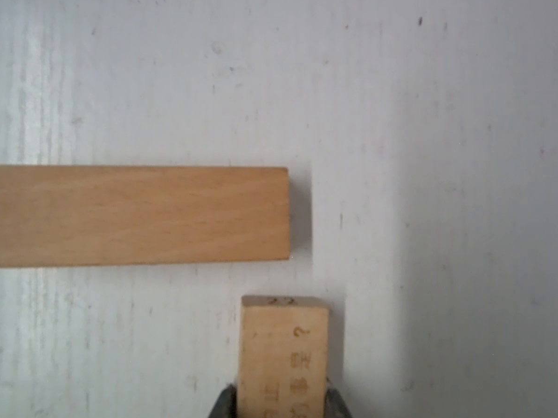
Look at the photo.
[request] A list of the two items meant to run from left to right was accidentally written right to left. Which item heads that mistaken list, the printed block at (282, 352) or the plain block at (140, 215)?
[reply] The printed block
[request] If my eyes are on the plain block at (140, 215) and I'm where the camera is, should I glance left or right to spot the printed block at (282, 352)?
[reply] Right
